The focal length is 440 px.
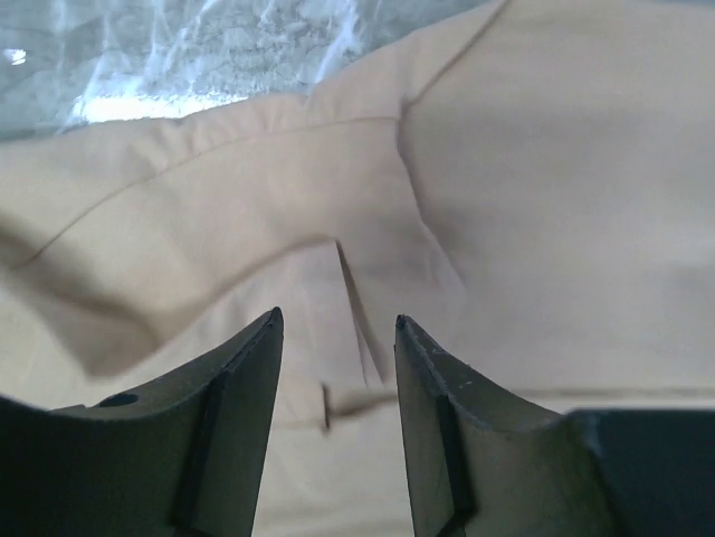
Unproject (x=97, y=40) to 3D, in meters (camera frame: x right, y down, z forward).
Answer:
(-0.113, -0.101, 0.190)

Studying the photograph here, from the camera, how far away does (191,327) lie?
0.733 ft

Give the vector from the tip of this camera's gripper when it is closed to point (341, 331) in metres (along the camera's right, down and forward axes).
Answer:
(-0.002, 0.015, 0.088)

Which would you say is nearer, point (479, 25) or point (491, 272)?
point (479, 25)

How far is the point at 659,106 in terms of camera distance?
0.708 feet

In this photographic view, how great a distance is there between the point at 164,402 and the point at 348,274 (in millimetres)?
159

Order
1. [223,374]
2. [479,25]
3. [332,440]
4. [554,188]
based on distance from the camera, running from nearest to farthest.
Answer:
[223,374], [479,25], [554,188], [332,440]

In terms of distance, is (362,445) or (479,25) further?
(362,445)

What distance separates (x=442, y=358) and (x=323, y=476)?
197mm

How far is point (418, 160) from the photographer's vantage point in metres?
0.215

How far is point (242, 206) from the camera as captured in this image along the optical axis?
8.44 inches

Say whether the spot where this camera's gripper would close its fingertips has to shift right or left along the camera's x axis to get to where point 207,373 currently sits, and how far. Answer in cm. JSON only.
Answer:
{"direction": "left", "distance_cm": 2.5}

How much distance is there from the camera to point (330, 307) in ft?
0.766

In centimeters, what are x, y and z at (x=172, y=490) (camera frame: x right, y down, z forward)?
(-2.8, 3.3, 6.5)

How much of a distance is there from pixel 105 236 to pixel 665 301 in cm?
29.9

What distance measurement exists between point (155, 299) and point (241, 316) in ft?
0.148

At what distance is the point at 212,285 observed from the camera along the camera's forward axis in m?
0.226

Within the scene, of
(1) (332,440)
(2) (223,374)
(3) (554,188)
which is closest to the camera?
(2) (223,374)

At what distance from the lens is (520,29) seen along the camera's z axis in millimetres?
201

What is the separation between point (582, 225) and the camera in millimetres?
231

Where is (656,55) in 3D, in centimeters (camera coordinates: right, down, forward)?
(14.5, -10.4, 20.9)

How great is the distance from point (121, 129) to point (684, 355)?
330 mm

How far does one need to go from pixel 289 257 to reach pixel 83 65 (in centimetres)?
12.6

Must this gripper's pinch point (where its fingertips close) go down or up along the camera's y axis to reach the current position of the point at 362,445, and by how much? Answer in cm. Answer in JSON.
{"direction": "down", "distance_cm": 8.7}

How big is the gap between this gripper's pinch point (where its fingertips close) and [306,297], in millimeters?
84

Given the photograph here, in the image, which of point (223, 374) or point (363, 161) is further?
point (363, 161)

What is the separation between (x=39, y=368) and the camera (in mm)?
232
